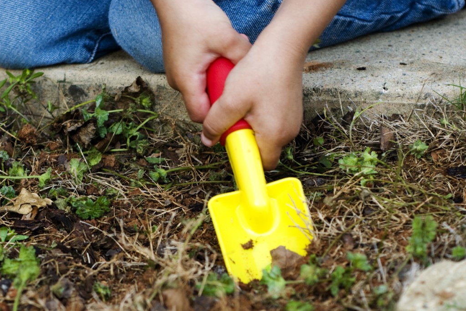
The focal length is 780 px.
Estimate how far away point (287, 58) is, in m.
0.613
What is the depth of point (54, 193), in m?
0.698
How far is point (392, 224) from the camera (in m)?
0.607
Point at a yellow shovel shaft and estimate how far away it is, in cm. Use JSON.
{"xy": [250, 180], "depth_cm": 61.5}
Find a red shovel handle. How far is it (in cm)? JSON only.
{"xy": [217, 89], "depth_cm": 62.9}
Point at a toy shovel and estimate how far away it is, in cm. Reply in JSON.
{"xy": [254, 200], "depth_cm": 61.1}
